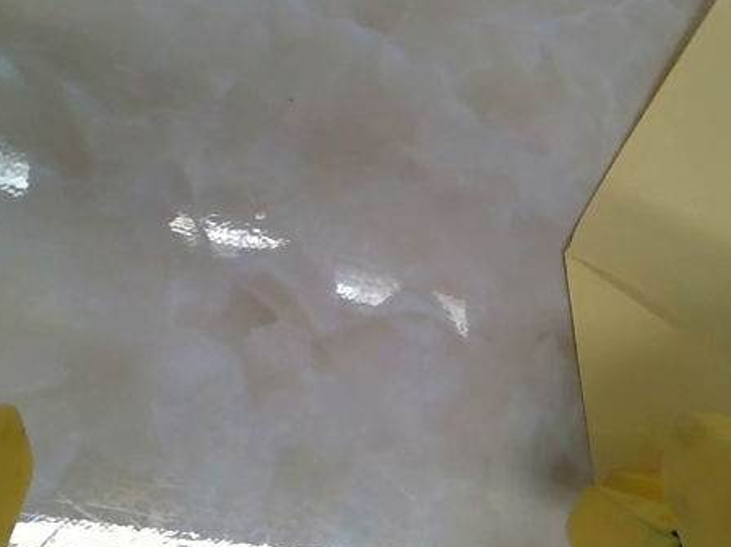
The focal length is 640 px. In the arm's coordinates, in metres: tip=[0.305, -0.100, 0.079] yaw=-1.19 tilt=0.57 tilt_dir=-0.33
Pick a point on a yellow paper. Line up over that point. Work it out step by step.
Yellow paper: at (718, 252)
Where the gripper would land: (239, 339)
Offset right in the picture ≈ 0.157 m
Offset up in the picture ≈ 0.017 m
Picture right, in the arm's axes = (cos(yaw), sin(yaw)) = (cos(-1.19), sin(-1.19)) = (0.372, -0.928)
Picture up, in the arm's axes = (-sin(yaw), cos(yaw)) = (0.928, 0.372)
Move = offset right * picture right + offset up * picture up = 0.157 * (0.372, -0.928) + 0.017 * (0.928, 0.372) = (0.074, -0.139) m
Target = tip + move = (0.305, -0.100) + (0.074, -0.139) = (0.379, -0.239) m
Length of the move = sqrt(0.074^2 + (-0.139)^2) = 0.157 m
Lined up before moving (within 0.02 m)? 0.157 >= 0.02, so no
